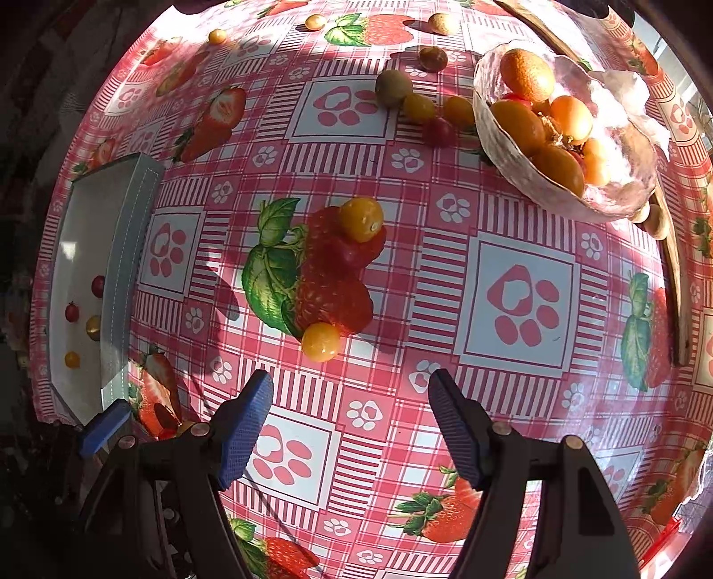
I'm about to grab the yellow tomato located at (321, 341). How wide is it in mm? -> 21 mm
distance camera the yellow tomato located at (321, 341)
Use mm. -> 139 mm
